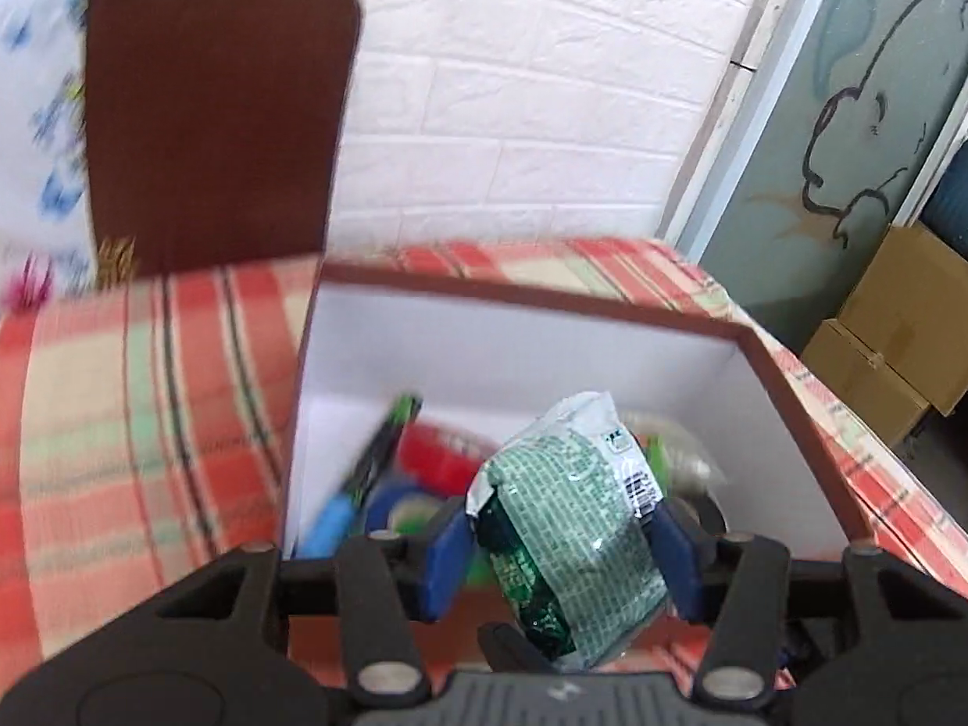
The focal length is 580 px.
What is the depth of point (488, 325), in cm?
33.5
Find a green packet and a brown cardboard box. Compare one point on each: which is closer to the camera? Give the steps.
Green packet: at (558, 508), depth ~ 13.6 cm
Brown cardboard box: at (848, 367), depth ~ 121.1 cm
Depths: 13.6 < 121.1
Closer: green packet
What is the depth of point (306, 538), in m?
0.265
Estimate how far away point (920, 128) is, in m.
1.082
